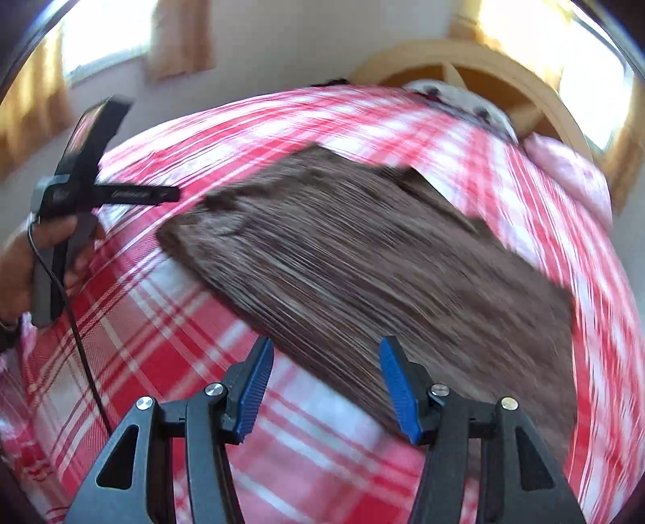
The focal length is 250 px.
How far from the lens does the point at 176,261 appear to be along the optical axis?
0.190 meters

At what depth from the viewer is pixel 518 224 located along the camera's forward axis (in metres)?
0.320

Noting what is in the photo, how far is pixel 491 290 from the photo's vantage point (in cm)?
20.7

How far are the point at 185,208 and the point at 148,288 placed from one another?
11.6cm

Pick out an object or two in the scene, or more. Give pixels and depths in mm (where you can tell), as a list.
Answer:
- bedspread (153, 331): 149 mm
- sweater (363, 258): 211 mm
- thin black cable (81, 355)

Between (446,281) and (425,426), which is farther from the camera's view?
(446,281)

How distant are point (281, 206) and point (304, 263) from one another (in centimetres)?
7.8

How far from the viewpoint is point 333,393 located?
5.61 inches

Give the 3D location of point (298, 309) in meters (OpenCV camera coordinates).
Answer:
(-0.019, 0.023, 0.174)

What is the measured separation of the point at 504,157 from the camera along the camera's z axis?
0.613 metres

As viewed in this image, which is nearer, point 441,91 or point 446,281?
point 446,281

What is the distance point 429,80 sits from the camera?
3.600 ft

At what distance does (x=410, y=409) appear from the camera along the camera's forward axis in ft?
0.234

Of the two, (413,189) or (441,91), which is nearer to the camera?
(413,189)

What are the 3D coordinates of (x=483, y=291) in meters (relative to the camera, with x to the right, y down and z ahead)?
(0.153, 0.014, 0.205)

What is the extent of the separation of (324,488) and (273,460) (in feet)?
0.110

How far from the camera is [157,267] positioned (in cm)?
18.5

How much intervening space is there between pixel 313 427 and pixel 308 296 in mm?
93
